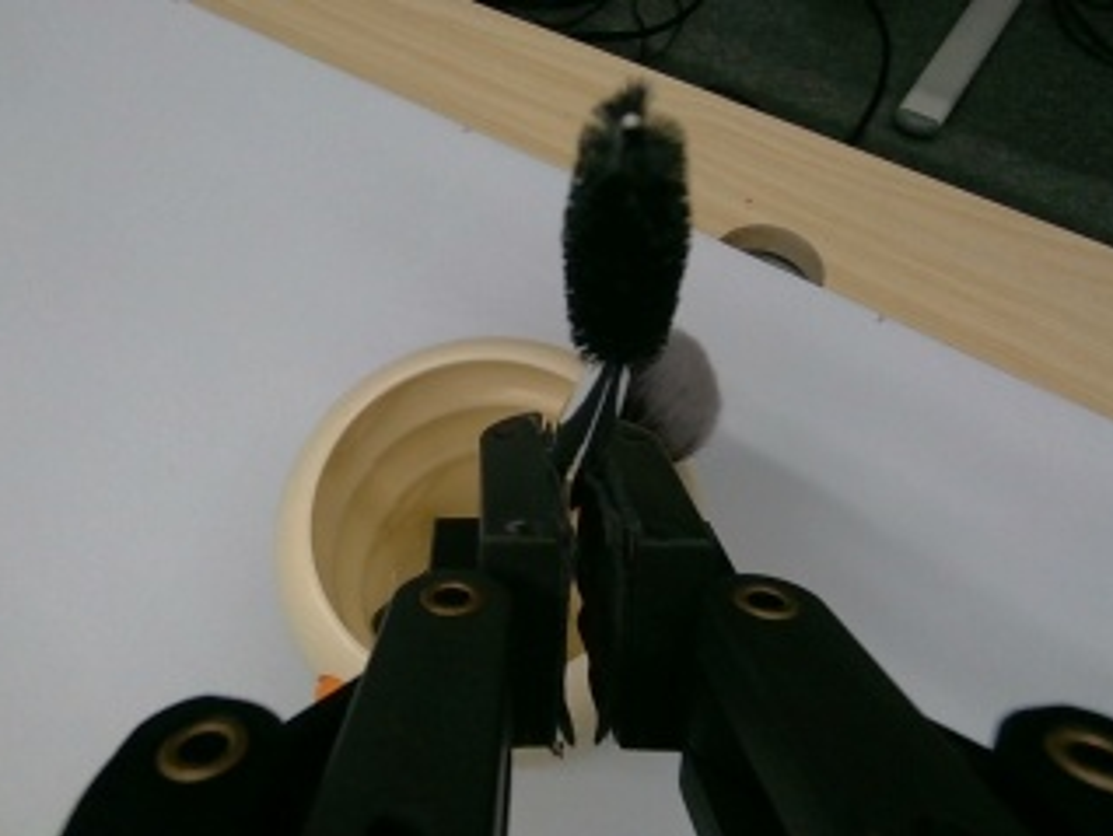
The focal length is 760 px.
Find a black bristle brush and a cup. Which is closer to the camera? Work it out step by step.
Black bristle brush: at (621, 229), depth ≈ 8.2 cm
Cup: at (358, 491), depth ≈ 19.2 cm
Compare the depths: 8.2 < 19.2
Answer: black bristle brush
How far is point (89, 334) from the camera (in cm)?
32.8
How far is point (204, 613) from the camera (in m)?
0.269
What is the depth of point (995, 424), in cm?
26.9
